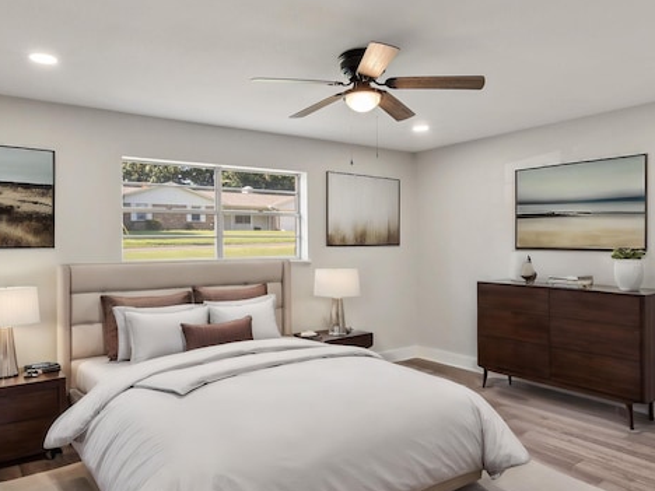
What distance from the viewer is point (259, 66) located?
3.08 m

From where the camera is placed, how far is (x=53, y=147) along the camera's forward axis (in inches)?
146

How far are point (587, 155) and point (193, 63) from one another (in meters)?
3.65

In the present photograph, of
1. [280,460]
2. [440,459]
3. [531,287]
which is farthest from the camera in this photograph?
[531,287]

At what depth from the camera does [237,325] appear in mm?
3646

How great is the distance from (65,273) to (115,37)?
1887mm

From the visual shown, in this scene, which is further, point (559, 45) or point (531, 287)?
point (531, 287)

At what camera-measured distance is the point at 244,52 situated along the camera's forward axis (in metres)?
2.85

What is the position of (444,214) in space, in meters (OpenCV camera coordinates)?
(1.40, -0.37, 5.96)

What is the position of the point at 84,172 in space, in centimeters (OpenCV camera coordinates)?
(-199, -60, 386)

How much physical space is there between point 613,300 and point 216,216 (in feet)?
11.5

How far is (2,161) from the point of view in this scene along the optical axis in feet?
11.4

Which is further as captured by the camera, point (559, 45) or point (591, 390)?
point (591, 390)

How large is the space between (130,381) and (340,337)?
7.89 feet

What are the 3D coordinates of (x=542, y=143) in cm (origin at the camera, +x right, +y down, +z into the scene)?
(214, -102, 498)

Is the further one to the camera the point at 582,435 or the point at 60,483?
the point at 582,435

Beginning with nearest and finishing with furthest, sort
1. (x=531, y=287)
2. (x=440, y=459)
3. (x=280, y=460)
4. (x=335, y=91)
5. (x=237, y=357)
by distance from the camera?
(x=280, y=460), (x=440, y=459), (x=237, y=357), (x=335, y=91), (x=531, y=287)

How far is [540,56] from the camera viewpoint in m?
3.06

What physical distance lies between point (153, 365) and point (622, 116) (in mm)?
4356

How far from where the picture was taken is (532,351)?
179 inches

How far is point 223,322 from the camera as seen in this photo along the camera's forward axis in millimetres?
3697

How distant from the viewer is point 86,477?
9.62 feet

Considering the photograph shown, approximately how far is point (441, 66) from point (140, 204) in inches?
109
